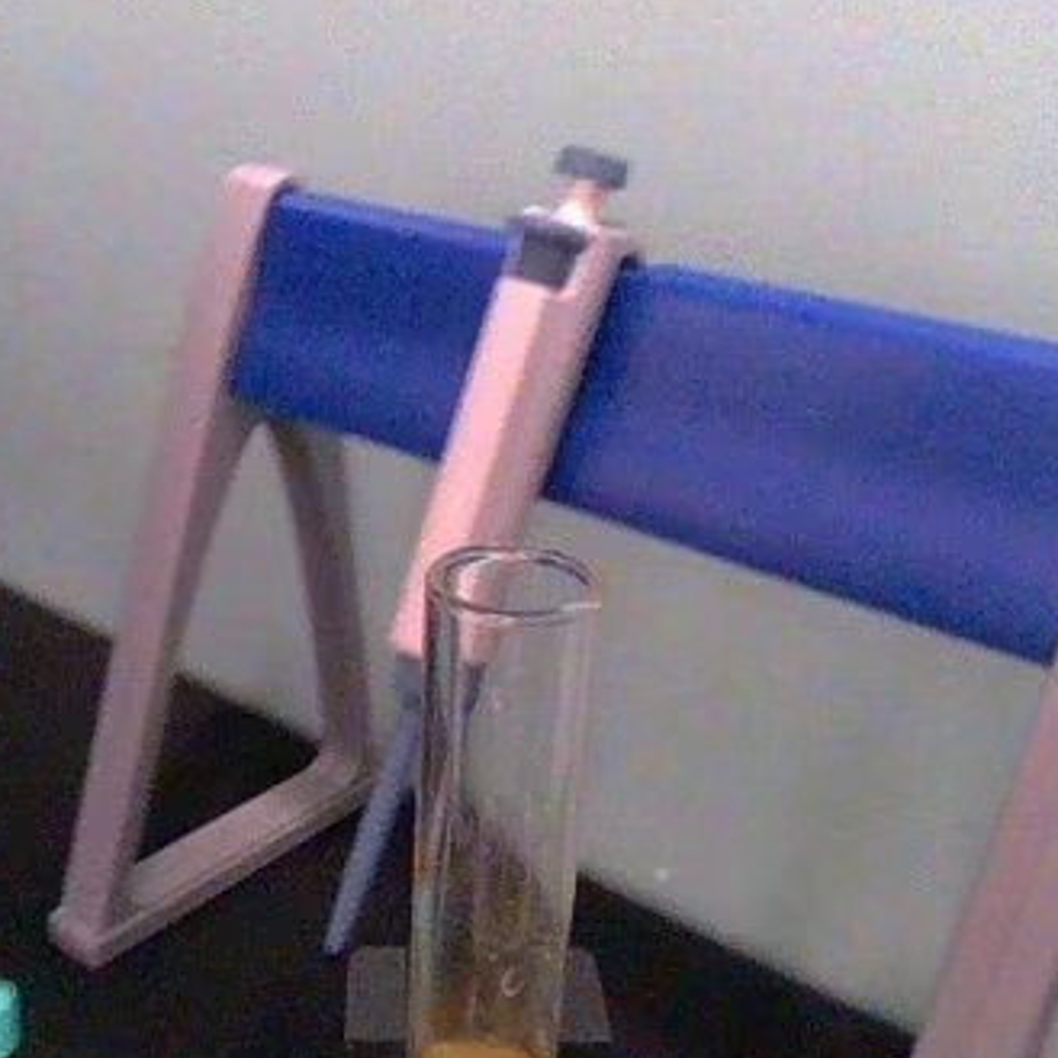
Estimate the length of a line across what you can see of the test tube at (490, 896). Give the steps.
Real size ≈ 1.5 cm
Edges: (415, 892), (569, 901)
Apparent size = √((569 - 415)² + (901 - 892)²) = 154 px
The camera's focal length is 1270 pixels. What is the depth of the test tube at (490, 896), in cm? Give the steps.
Distance from the camera = focal length · real size / apparent size = 1270 · 1.5 / 154 = 12.4 cm
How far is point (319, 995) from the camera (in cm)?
44.9
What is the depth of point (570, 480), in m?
0.34
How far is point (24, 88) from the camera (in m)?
0.61
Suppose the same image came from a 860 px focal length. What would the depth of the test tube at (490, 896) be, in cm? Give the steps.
Distance from the camera = focal length · real size / apparent size = 860 · 1.5 / 154 = 8.4 cm
